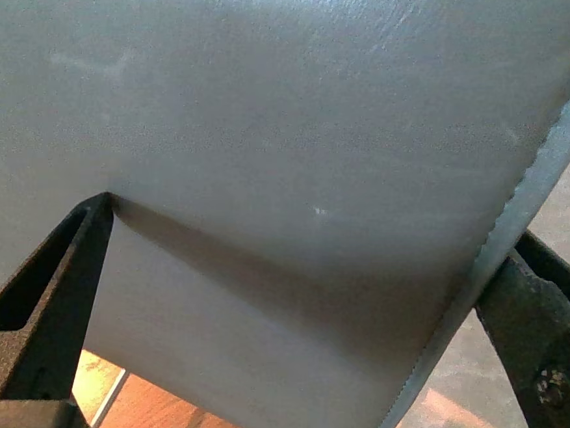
Prompt: What's the distance to pixel column 473, row 406 from the camera position (centimetres)?
Response: Pixel column 473, row 406 is at a depth of 75.9 centimetres.

Prompt: Pixel column 550, row 221 and pixel column 460, row 402: which one is nearer to the camera?
Response: Of pixel column 460, row 402 and pixel column 550, row 221, the one nearer the lens is pixel column 460, row 402.

Prompt: Give me the depth of pixel column 446, row 419. [centimetres]
Response: Measured from the camera, pixel column 446, row 419 is 73.6 centimetres away.

